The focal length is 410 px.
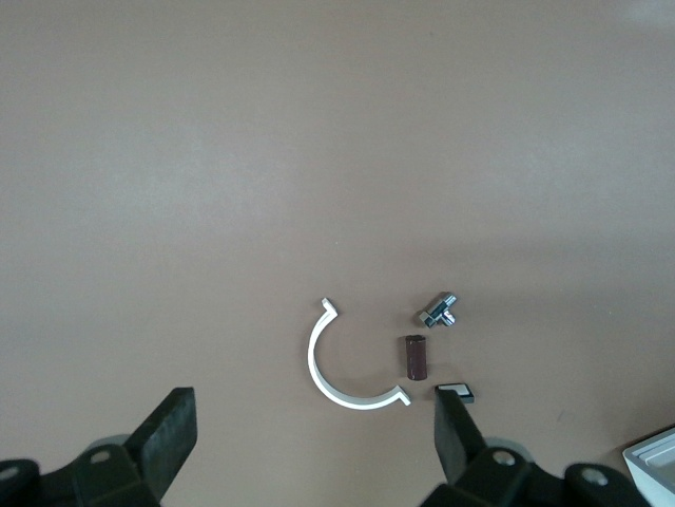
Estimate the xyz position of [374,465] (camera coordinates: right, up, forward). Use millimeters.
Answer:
(53, -323, 636)

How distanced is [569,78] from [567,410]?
1.628 feet

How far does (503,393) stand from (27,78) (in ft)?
2.71

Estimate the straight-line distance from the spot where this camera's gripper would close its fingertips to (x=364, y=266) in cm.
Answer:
44.2

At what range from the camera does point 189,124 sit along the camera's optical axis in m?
0.57

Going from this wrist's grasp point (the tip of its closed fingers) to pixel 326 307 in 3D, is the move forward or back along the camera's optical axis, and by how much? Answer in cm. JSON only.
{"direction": "forward", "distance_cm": 42.8}

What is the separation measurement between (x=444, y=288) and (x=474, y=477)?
523mm

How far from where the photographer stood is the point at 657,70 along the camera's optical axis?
578 millimetres

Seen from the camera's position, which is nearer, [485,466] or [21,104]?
[485,466]

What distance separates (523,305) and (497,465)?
1.841ft

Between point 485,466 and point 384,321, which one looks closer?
point 485,466

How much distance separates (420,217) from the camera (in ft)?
1.95

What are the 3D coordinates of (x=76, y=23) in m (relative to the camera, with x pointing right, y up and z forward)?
(-0.364, 0.322, 0.558)

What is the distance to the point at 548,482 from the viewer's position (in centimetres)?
10.4

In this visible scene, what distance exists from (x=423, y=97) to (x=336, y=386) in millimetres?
440

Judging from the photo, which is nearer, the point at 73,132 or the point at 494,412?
the point at 73,132

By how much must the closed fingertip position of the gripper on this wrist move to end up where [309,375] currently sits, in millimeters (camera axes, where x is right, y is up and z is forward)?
(-37, -115, 453)

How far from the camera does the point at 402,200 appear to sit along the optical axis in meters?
0.59

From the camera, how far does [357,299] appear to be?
60.6cm

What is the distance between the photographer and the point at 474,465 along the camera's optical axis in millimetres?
107

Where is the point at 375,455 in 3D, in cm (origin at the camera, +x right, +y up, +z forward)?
(5.5, -30.8, 63.4)

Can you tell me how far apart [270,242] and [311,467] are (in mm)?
356

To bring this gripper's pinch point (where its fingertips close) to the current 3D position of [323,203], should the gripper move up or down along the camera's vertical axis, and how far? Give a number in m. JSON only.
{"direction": "up", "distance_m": 0.141}

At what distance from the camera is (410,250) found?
1.967 feet

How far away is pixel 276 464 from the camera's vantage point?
2.075 feet
